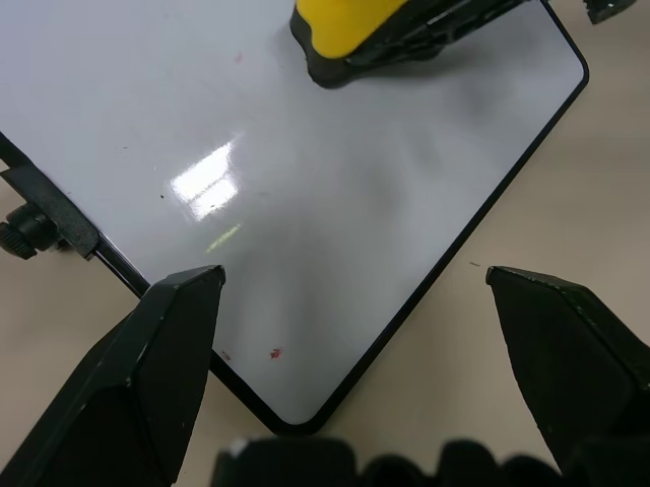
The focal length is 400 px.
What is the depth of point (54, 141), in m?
0.119
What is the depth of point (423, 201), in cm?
16.8
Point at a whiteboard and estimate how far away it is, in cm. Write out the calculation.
Pixel: (305, 192)
Edges: (294, 39), (294, 426)
Size in pixels = 426 - 39 = 387 px
Real size: about 14.2 cm
Distance from the camera = focal length * real size / size in pixels = 400 * 14.2 / 387 = 14.7 cm
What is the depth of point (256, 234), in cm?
13.8
